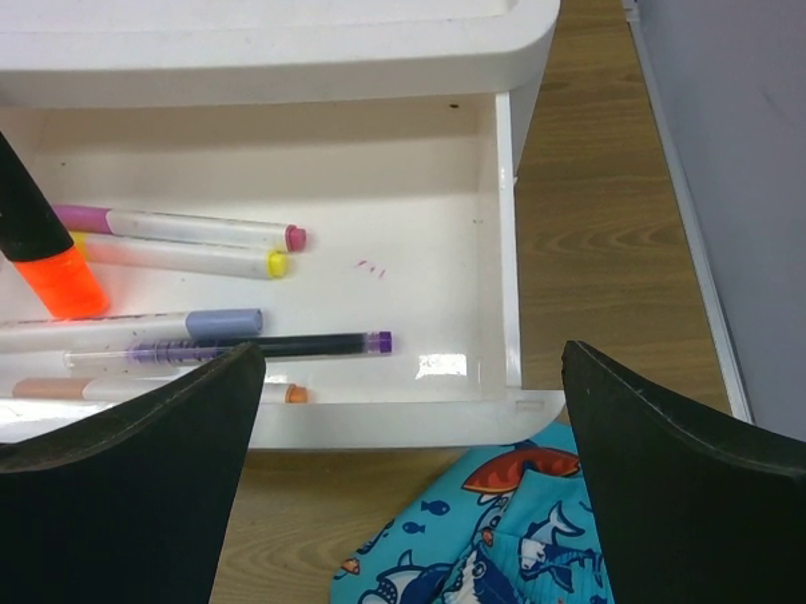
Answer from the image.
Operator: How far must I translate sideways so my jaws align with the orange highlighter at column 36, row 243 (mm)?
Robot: Left 151 mm.
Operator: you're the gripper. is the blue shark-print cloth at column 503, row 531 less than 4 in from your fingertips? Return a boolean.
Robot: False
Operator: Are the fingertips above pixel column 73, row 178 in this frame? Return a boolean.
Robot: False.
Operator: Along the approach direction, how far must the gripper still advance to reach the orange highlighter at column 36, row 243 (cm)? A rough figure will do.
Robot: 7 cm.
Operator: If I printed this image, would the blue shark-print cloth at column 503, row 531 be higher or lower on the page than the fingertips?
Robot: Lower.
